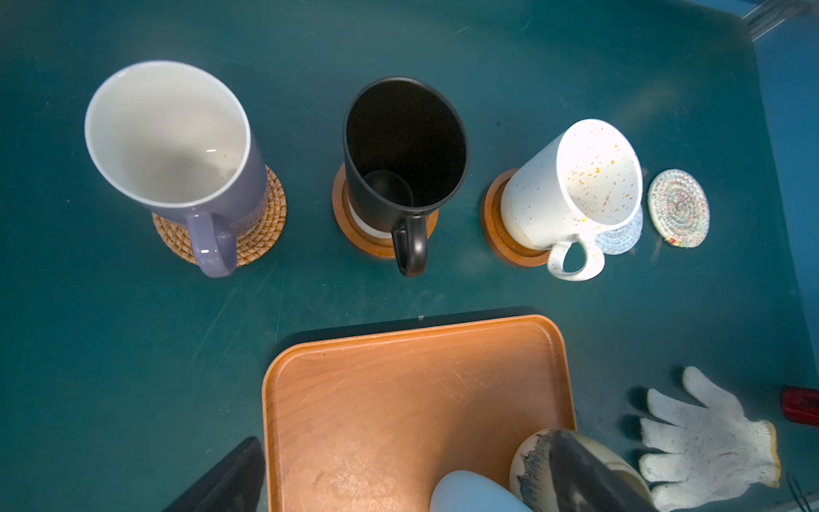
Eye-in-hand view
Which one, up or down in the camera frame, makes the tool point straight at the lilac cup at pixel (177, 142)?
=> up
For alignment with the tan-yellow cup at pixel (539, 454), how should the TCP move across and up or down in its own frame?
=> 121 mm to the right / 153 mm down
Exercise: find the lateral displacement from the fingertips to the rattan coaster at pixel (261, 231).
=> 125 mm to the left
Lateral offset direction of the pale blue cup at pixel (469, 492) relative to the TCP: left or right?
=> right
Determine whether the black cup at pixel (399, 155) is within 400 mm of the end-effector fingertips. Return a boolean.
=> true
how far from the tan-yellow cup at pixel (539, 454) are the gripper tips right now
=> 218 mm
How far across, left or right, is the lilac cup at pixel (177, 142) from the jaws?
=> 173 mm to the left
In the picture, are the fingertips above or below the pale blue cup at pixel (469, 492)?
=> above
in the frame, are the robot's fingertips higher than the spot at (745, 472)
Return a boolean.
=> true
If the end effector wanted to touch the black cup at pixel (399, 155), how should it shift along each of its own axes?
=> 1 mm to the left / 65 mm up / 217 mm forward
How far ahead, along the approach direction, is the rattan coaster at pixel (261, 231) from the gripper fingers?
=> 188 mm
